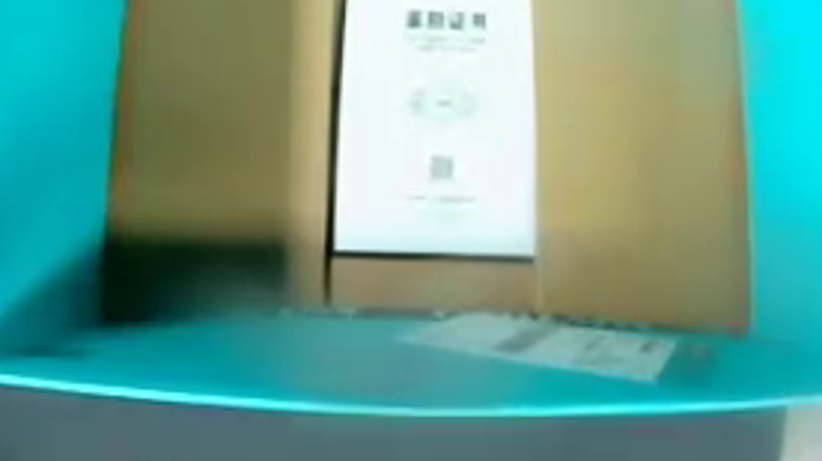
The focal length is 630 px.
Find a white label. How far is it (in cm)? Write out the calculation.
Position in the image: (433, 171)
Endpoints: (338, 117), (534, 117)
Size in pixels = 534 - 338 = 196 px
Real size ≈ 11.1 cm
Depth = focal length × real size / size in pixels = 630 × 11.1 / 196 = 35.7 cm
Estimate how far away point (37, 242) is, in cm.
26.6
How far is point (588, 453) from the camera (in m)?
0.353
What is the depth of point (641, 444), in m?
0.354
